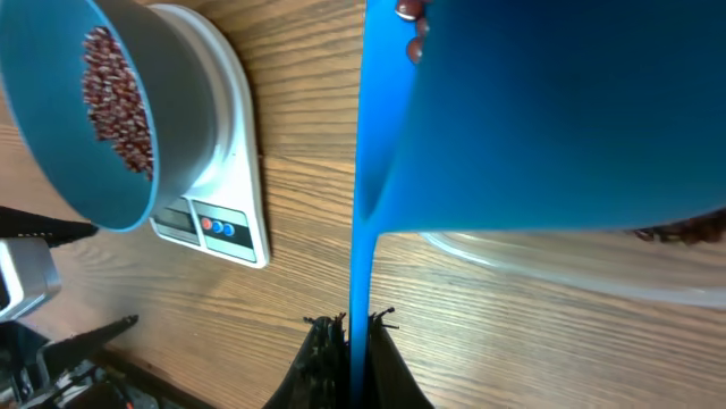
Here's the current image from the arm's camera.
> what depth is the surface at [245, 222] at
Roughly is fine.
roughly 32 cm
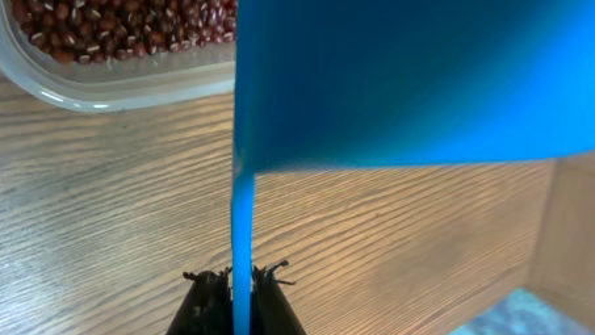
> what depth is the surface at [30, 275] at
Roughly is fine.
roughly 24 cm
